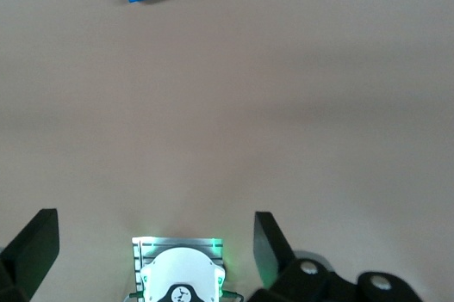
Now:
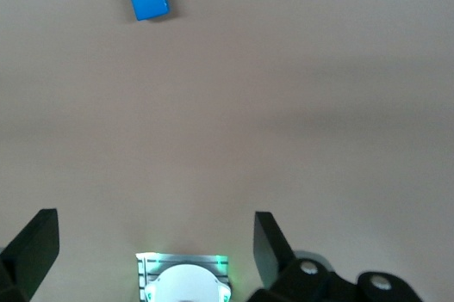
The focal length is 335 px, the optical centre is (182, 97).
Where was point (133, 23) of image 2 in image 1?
[125, 5]
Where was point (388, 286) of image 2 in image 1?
on the gripper
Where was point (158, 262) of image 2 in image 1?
[153, 246]
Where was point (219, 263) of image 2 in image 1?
[213, 246]
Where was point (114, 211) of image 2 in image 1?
[108, 195]
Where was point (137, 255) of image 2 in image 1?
[132, 239]
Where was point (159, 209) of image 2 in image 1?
[154, 193]
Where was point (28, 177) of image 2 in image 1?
[22, 163]
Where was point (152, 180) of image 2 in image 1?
[146, 164]
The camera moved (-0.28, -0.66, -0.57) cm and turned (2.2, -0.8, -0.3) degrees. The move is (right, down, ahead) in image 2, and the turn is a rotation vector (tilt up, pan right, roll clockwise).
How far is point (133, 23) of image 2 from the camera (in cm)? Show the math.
Match in image 1: (125, 5)
Lens distortion: small
Corrected for the turn = (125, 5) rotated by (-2.2, 0.8, 0.3) degrees = (131, 19)
Parallax in y = 19 - 23 = -4 px, too small to triangulate
Depth by eye: about 56.0 cm
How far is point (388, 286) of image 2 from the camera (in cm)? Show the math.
Match in image 1: it moves with the camera, so can't triangulate
Depth by eye: about 9.3 cm
